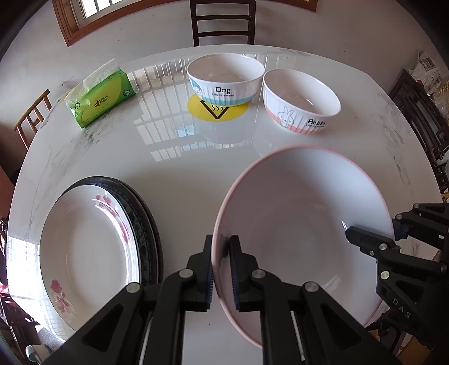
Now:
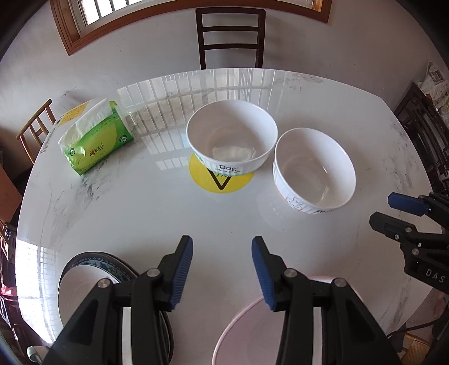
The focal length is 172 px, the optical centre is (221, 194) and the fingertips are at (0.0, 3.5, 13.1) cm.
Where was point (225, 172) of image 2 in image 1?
[221, 97]
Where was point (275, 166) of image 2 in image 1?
[264, 88]
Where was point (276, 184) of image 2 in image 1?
[267, 105]
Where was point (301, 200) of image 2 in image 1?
[291, 107]
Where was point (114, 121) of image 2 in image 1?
[119, 76]
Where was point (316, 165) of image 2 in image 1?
[303, 99]
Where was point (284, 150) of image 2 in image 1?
[273, 83]
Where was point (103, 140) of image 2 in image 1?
[108, 92]
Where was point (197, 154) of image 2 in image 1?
[195, 81]
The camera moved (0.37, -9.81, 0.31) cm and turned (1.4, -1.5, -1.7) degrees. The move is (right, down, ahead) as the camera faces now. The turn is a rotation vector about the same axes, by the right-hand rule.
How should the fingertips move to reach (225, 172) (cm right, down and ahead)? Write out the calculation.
Same point in image 1: (221, 97)
Lens distortion: too large to triangulate
Estimated depth ≈ 20.5 cm
Right of the camera = (x − centre x) × depth ÷ focal length = (225 − 221) × 20.5 ÷ 172 = 0.5 cm
Down from the camera = (y − centre y) × depth ÷ focal length = (172 − 194) × 20.5 ÷ 172 = -2.6 cm
Offset = (right, down, depth) − fingertips = (0.5, -2.6, 20.5) − (0.0, 3.5, 13.1) = (0.5, -6.1, 7.4) cm
Between the fingers? no
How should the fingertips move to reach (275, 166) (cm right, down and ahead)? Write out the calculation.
Same point in image 1: (264, 88)
Lens distortion: too large to triangulate
Estimated depth ≈ 18.5 cm
Right of the camera ≈ 6.0 cm
Down from the camera ≈ -3.0 cm
Offset = (right, down, depth) − fingertips = (6.0, -3.0, 18.5) − (0.0, 3.5, 13.1) = (6.0, -6.5, 5.4) cm
Between the fingers? no
